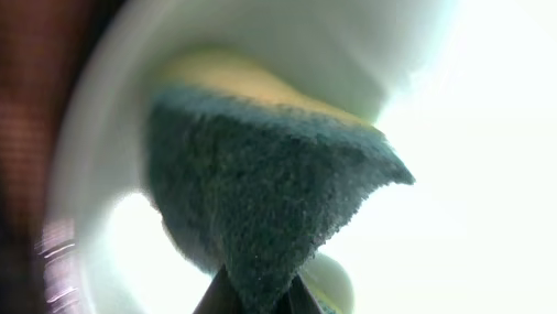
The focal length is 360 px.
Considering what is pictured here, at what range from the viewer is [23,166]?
0.087 meters

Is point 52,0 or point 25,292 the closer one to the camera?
point 52,0

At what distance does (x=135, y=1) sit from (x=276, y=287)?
2.75 inches

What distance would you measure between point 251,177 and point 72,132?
0.048 meters

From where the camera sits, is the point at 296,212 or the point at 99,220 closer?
the point at 296,212

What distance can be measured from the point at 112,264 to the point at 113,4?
0.076 metres

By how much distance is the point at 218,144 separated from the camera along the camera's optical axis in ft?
0.262

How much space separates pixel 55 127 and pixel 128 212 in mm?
31

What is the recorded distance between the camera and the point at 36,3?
0.237 feet

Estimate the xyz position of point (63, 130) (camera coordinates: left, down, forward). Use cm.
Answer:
(5.4, -0.7, 8.6)

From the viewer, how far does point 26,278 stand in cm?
10.2

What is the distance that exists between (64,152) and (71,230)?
0.026 metres

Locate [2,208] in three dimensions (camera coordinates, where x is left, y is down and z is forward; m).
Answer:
(0.075, 0.014, 0.092)

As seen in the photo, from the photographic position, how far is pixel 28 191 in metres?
0.091

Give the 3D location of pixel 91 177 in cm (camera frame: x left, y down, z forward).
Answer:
(5.1, 0.6, 9.4)

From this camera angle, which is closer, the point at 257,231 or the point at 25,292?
the point at 257,231

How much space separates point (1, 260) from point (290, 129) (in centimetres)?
9.1

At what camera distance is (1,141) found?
0.083m

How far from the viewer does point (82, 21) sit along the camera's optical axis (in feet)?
0.251

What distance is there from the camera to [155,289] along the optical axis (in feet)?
0.375

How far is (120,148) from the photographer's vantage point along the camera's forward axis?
9.2cm
